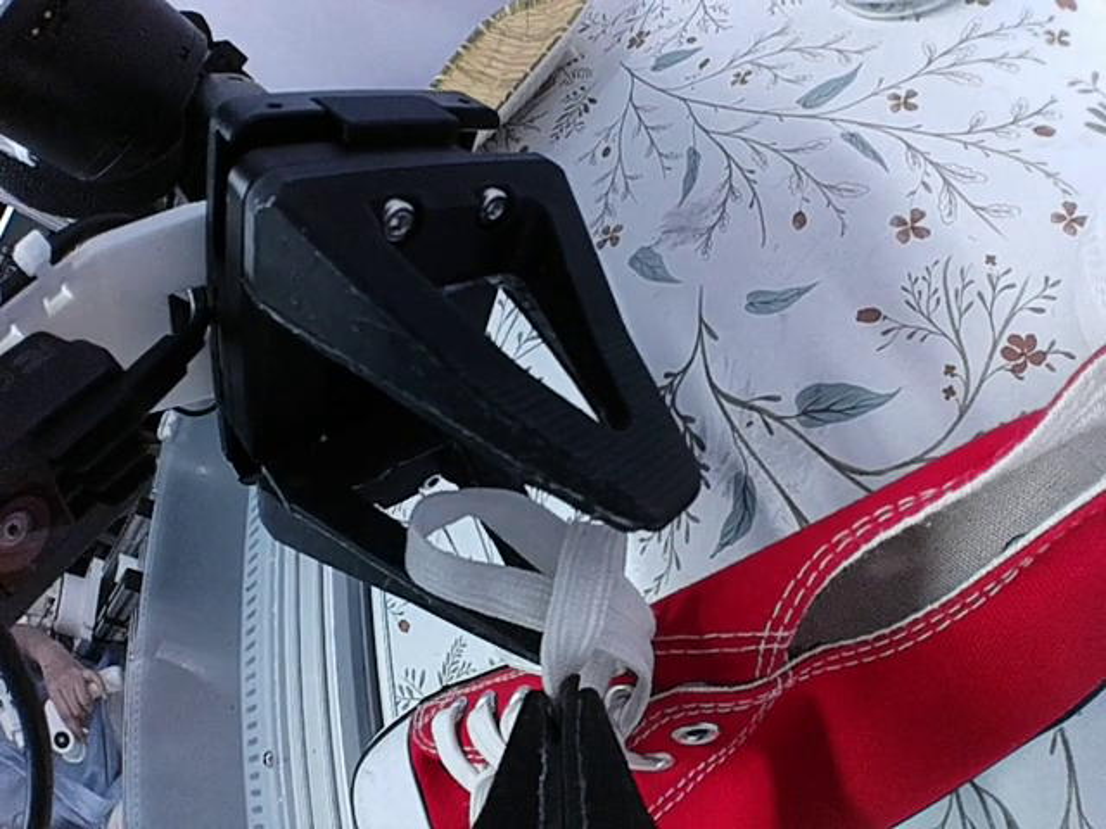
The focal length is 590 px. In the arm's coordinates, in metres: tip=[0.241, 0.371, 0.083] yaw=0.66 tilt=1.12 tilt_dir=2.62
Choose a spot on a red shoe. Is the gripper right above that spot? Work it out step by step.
Red shoe: pixel (816, 689)
Going straight down, the gripper lands at: (649, 711)
Offset right in the picture ≈ 0.034 m
Offset up in the picture ≈ -0.001 m
Picture right, in the arm's axes = (cos(yaw), sin(yaw)) = (cos(0.66), sin(0.66)) = (0.790, 0.613)
Picture up, in the arm's axes = (-sin(yaw), cos(yaw)) = (-0.613, 0.790)
Move = offset right × picture right + offset up × picture up = 0.034 × (0.790, 0.613) + (-0.001) × (-0.613, 0.790) = (0.027, 0.020) m
Target = tip + move = (0.241, 0.371) + (0.027, 0.020) = (0.268, 0.391) m
Length of the move = √(0.027² + 0.020²) = 0.034 m
Lined up (within 0.02 m)? 0.034 ≥ 0.02, so no
